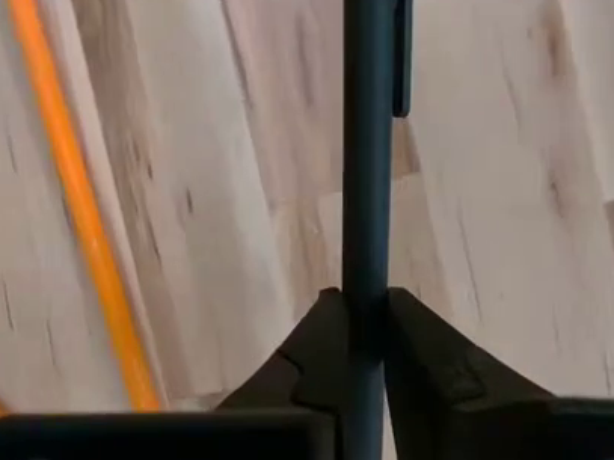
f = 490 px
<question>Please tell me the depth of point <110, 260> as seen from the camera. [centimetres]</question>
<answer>14.6 cm</answer>
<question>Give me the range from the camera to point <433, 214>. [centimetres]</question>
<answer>13.2 cm</answer>
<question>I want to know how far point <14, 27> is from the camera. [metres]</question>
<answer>0.148 m</answer>
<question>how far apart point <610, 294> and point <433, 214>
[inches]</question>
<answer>2.0 in</answer>
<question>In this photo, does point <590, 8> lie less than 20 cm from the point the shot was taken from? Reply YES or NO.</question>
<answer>YES</answer>
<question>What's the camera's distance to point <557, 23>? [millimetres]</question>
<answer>124 mm</answer>
